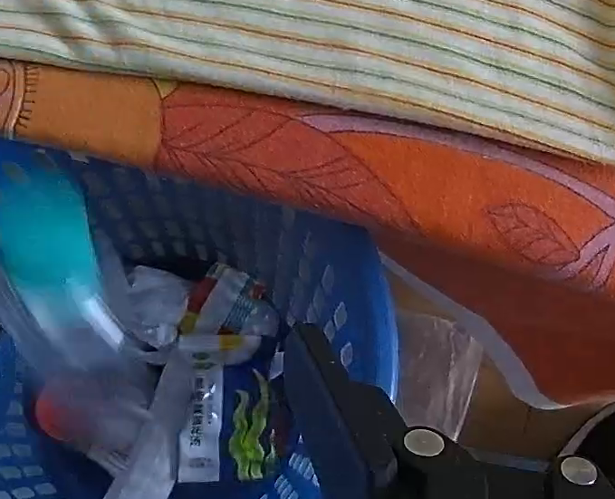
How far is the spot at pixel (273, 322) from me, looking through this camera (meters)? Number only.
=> 0.390
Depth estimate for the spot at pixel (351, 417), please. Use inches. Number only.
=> 3.6
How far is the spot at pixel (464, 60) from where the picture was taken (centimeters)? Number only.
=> 17.4
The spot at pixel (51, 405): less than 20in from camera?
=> yes
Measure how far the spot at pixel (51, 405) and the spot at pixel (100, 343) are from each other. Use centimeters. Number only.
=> 6.3
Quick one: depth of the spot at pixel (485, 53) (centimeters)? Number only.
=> 17.6
